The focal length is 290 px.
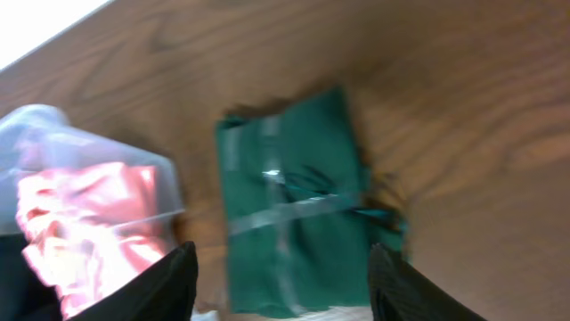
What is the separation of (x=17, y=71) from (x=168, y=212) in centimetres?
33.3

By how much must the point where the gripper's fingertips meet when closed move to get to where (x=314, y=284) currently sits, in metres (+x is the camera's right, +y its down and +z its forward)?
(0.025, 0.063, 0.130)

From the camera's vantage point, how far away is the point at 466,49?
24.1 cm

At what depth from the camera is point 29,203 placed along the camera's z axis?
0.27 metres

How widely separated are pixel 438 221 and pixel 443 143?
6.4 cm

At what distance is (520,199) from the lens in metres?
0.22

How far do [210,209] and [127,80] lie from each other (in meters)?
0.19

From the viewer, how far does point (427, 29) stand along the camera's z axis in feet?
0.82

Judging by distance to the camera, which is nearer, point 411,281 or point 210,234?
point 411,281

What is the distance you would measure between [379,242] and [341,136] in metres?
0.09

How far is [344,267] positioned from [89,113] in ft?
1.16

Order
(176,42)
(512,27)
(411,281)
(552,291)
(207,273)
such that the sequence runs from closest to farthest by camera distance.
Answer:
1. (411,281)
2. (552,291)
3. (512,27)
4. (207,273)
5. (176,42)

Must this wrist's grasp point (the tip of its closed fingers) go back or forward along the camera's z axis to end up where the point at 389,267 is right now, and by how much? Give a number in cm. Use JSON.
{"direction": "back", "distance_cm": 1.8}

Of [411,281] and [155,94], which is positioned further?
[155,94]

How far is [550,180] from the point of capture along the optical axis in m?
0.21

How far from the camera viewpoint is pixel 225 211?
0.888 feet

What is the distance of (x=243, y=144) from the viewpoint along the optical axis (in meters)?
0.27

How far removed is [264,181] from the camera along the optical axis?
250 millimetres

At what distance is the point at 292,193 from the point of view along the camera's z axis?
0.24 m

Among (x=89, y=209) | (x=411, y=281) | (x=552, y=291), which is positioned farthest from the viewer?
(x=89, y=209)

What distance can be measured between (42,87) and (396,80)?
45.2 cm

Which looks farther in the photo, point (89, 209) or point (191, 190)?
point (191, 190)

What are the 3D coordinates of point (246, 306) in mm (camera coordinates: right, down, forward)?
(-32, 129, 252)

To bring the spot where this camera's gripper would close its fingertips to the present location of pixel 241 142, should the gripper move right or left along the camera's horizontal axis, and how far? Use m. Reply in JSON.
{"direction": "left", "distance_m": 0.037}

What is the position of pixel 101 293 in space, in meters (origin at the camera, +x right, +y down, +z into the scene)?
(-0.159, 0.118, 0.252)

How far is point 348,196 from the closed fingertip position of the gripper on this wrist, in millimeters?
144

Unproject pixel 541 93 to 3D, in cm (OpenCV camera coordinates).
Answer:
(20.0, -5.1, 22.1)
